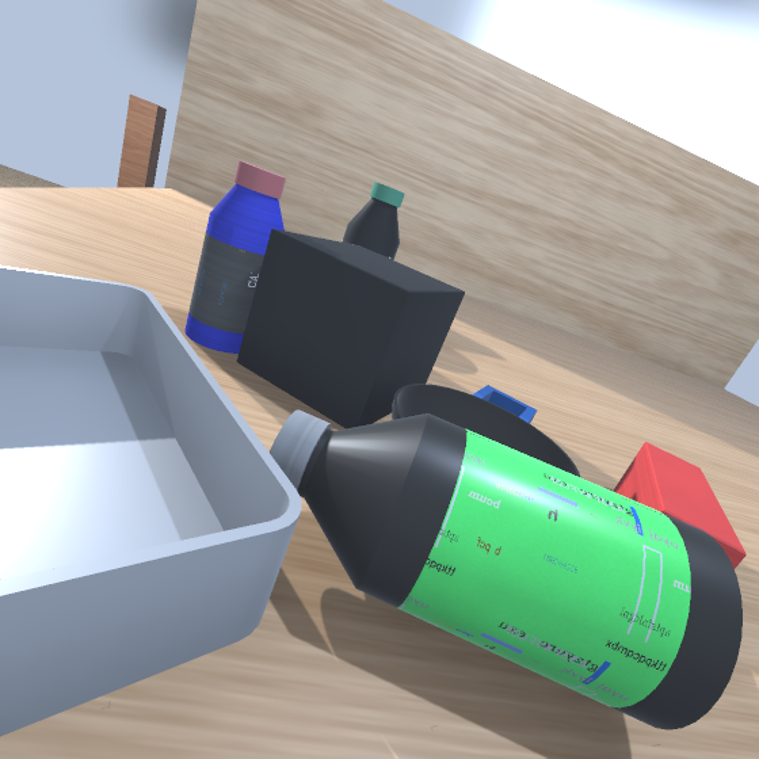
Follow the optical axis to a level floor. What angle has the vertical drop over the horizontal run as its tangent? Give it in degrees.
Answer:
20
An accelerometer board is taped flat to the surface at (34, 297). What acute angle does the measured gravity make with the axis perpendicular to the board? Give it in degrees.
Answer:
90
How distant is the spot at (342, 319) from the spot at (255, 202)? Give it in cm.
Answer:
9.5
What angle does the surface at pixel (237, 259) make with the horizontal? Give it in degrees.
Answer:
90
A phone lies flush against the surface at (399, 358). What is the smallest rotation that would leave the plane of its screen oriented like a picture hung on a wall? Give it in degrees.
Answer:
0
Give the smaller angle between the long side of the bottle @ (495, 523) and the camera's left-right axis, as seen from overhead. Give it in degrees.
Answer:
12
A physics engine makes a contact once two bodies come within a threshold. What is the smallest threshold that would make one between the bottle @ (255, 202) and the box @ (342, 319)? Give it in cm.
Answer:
0.9
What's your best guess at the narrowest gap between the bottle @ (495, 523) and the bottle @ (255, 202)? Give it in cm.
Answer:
14.4
